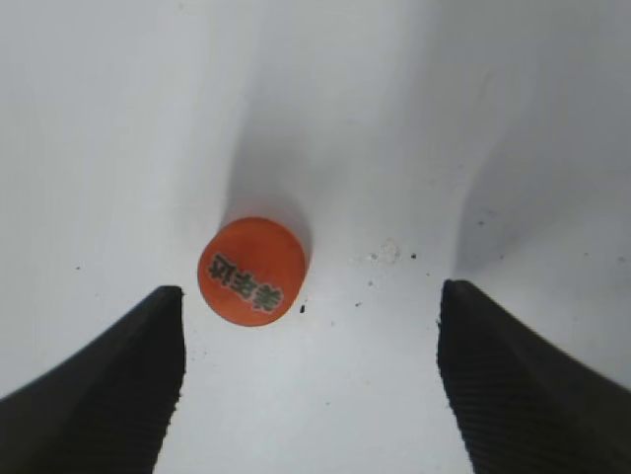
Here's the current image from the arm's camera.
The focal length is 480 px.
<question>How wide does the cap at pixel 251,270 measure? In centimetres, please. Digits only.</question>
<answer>2.6</answer>
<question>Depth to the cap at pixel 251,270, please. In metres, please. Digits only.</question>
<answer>0.121</answer>
